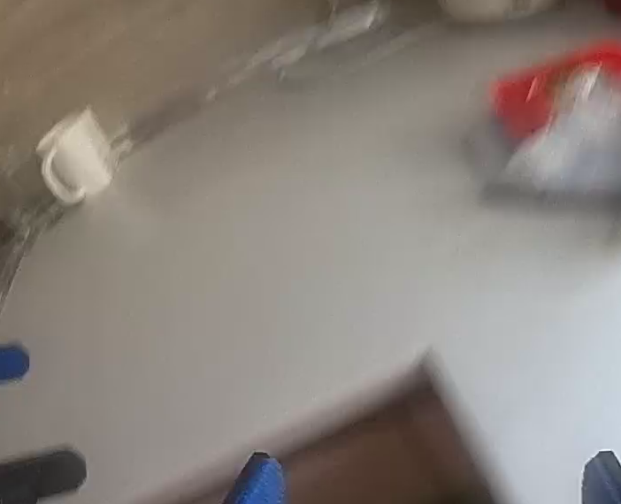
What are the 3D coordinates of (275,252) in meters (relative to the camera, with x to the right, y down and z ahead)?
(-0.025, 0.000, 0.390)

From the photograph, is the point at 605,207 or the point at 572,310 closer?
the point at 572,310

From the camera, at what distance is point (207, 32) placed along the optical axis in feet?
2.309

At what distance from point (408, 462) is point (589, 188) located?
20.7cm

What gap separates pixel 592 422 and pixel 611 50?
0.291m

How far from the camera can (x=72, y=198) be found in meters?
0.666

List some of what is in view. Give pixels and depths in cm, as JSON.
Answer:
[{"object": "counter", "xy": [272, 273], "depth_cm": 37.3}]

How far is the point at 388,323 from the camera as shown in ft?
0.950

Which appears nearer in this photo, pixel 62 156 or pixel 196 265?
pixel 196 265

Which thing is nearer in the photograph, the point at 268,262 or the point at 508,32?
the point at 268,262

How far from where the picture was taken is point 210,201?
501mm

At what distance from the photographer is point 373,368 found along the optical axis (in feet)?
0.892

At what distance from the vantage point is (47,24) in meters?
0.643

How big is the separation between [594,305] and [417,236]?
0.124 metres

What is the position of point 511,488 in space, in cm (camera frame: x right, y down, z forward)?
(7.8, 9.4, 19.2)

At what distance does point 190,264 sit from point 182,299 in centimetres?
4.0

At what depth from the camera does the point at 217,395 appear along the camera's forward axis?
0.309 m

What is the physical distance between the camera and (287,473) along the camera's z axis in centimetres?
30.1
